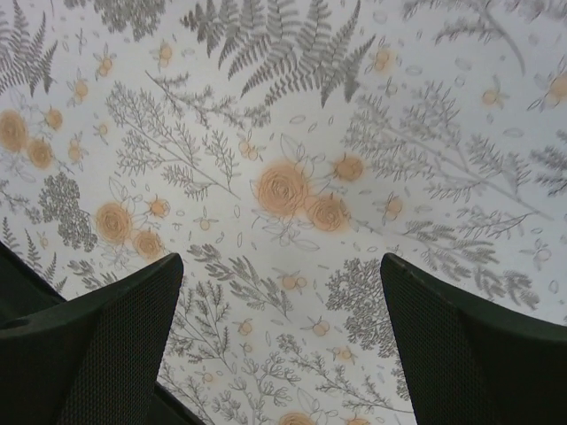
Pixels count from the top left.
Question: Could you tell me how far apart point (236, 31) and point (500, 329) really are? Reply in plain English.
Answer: I get 11.0 inches.

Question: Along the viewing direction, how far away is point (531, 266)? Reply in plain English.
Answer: 9.6 inches, roughly.

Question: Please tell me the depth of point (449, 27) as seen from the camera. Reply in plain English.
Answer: The camera is 9.3 inches from point (449, 27).

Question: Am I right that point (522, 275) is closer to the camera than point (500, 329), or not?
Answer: no

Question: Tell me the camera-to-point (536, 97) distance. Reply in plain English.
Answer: It's 9.0 inches away.

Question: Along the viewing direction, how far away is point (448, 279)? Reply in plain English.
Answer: I'd say 10.3 inches.

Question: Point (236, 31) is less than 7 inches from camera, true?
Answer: no

